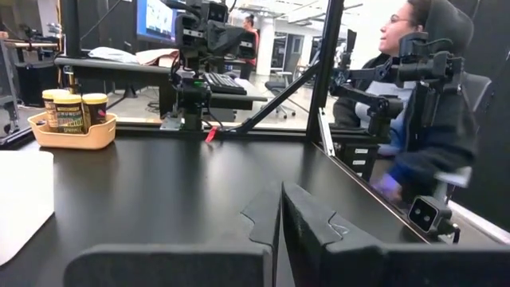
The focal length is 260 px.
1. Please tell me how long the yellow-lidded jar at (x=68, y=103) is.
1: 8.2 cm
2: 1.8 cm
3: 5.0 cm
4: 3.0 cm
1: 8.2 cm
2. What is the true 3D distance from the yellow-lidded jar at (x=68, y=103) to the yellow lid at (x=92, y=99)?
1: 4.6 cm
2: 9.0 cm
1: 4.6 cm
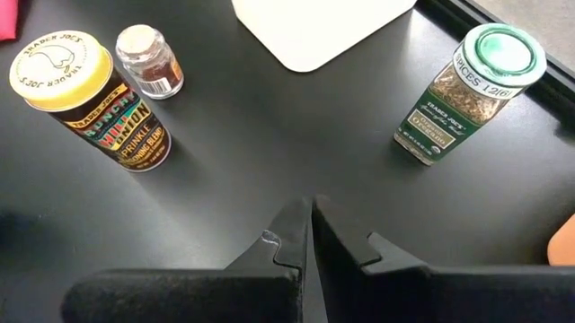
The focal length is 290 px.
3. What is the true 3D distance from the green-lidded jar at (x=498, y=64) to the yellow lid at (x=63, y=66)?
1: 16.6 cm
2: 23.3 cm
2: 23.3 cm
